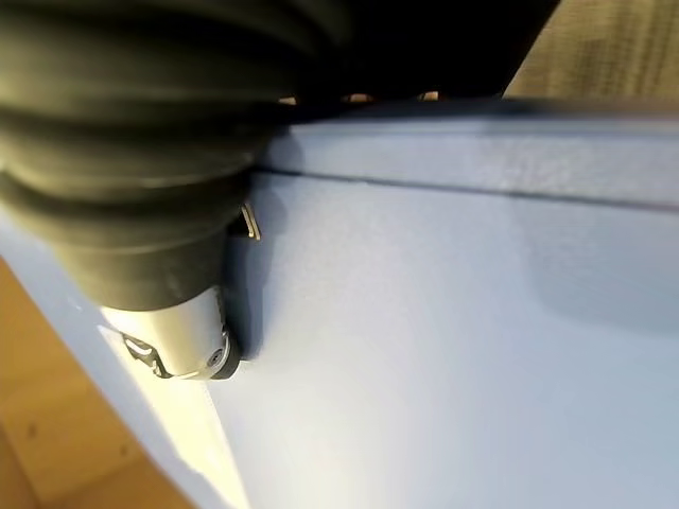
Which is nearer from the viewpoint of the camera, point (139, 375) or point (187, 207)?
point (187, 207)

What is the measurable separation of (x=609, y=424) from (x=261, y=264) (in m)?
0.074

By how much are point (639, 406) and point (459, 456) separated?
0.040 m

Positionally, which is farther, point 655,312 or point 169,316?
point 169,316

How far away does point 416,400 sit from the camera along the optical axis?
0.077 metres

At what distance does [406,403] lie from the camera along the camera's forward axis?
0.079 metres

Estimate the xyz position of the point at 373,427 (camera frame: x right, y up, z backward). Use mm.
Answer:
(13, -43, -91)

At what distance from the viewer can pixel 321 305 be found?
78 mm

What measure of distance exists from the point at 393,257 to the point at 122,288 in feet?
0.194

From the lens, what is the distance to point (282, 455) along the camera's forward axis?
132mm

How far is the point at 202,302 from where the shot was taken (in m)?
0.085

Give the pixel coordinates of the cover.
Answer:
(446, 317)

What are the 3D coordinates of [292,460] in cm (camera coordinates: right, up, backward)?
(-1.2, -7.4, -13.0)

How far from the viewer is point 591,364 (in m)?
0.052

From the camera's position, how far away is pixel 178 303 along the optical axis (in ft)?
0.266

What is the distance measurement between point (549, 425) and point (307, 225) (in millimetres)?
59

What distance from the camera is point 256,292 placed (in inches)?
3.47
